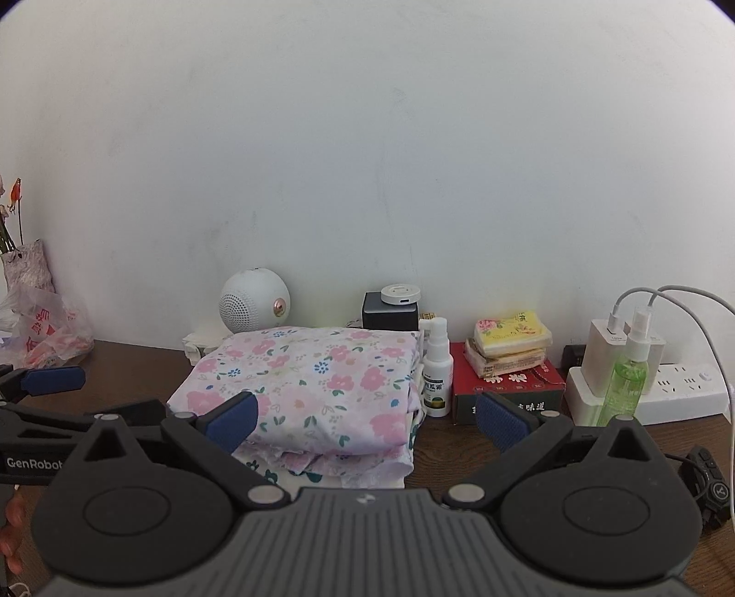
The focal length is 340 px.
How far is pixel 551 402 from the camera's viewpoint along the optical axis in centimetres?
26.2

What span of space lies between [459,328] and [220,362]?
24.5 cm

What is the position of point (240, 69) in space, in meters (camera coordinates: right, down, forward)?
(-0.151, -0.286, 0.311)

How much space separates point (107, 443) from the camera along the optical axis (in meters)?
0.06

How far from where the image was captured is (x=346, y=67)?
28.9cm

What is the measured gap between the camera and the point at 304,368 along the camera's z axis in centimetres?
21.2

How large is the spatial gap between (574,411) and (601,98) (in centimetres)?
31.0

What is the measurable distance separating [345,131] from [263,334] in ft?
0.71

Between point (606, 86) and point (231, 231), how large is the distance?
45.9 cm

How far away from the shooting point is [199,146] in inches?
14.12

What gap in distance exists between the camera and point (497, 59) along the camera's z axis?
0.822 ft

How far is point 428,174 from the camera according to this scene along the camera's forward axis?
1.034 ft

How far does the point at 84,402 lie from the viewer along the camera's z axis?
0.33 meters

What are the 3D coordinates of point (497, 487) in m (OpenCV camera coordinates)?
(0.025, 0.034, 0.057)

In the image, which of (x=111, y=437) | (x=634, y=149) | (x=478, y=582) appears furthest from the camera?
(x=634, y=149)

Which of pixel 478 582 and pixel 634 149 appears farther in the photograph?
pixel 634 149

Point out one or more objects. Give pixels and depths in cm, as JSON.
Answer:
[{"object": "brown table", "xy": [459, 441], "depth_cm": 26.3}]

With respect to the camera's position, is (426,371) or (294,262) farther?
(294,262)
